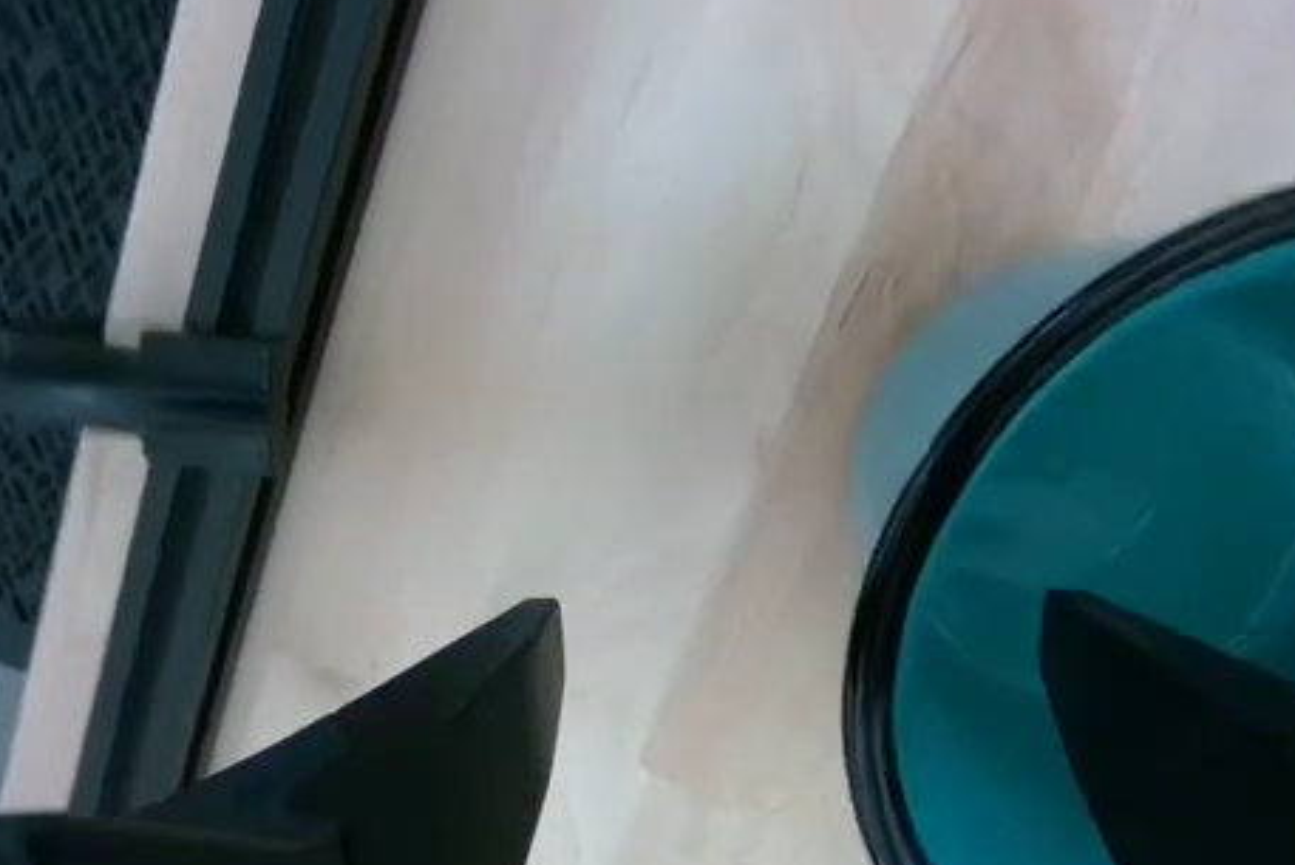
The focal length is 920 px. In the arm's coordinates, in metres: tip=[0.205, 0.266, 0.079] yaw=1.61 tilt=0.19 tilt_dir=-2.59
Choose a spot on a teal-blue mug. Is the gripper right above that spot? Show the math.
Teal-blue mug: at (1273, 449)
Where the gripper would land: (799, 488)
Offset right in the picture ~ 0.090 m
Offset up in the picture ~ 0.010 m
Picture right, in the arm's axes = (cos(yaw), sin(yaw)) = (cos(1.61), sin(1.61)) = (-0.039, 0.999)
Picture up, in the arm's axes = (-sin(yaw), cos(yaw)) = (-0.999, -0.039)
Move = offset right * picture right + offset up * picture up = 0.090 * (-0.039, 0.999) + 0.010 * (-0.999, -0.039) = (-0.013, 0.090) m
Target = tip + move = (0.205, 0.266) + (-0.013, 0.090) = (0.192, 0.356) m
Distance to move = sqrt((-0.013)**2 + 0.090**2) = 0.091 m
Lined up (within 0.02 m)? 0.091 >= 0.02, so no
